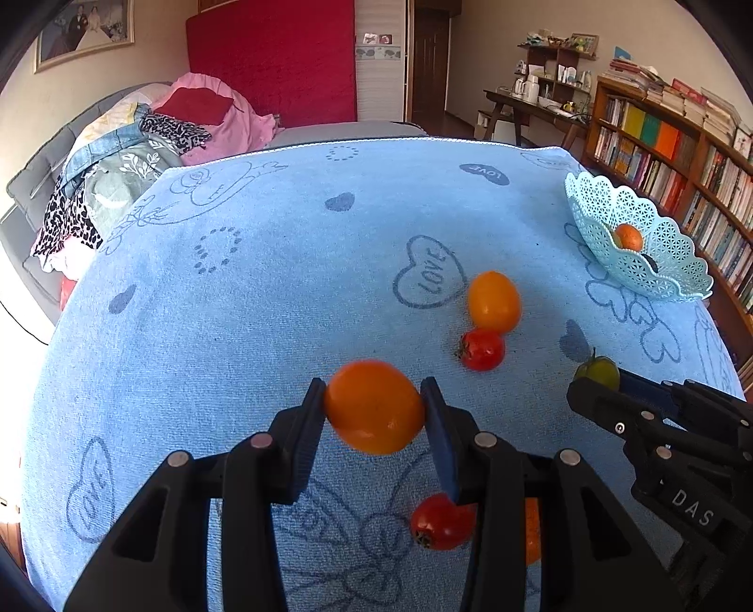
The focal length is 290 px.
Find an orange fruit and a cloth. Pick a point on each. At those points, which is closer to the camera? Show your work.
Orange fruit: at (372, 406), depth ≈ 10.0 cm
Cloth: at (257, 273), depth ≈ 21.3 cm
Comparison: 10.0 < 21.3
Answer: orange fruit
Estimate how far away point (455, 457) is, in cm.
7.3
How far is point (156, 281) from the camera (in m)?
0.206
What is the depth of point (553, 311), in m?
0.197
